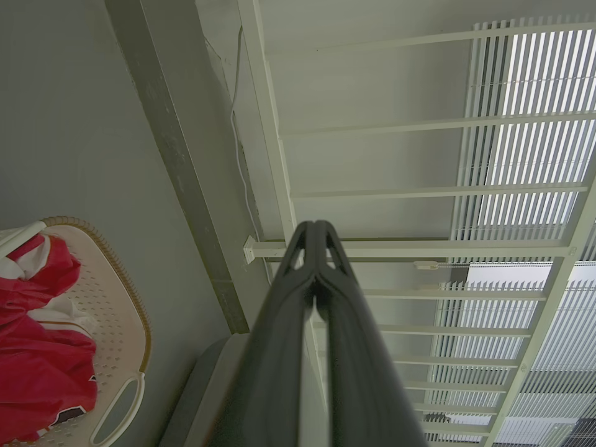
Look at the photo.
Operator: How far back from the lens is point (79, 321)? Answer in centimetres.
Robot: 45.4 cm.
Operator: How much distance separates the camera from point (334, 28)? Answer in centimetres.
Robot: 80.2 cm.
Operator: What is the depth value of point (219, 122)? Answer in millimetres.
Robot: 843 mm.
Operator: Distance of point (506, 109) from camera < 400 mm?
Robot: No.
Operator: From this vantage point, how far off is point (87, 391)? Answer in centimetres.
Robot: 41.1 cm.
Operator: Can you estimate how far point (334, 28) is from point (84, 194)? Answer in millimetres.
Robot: 733 mm.
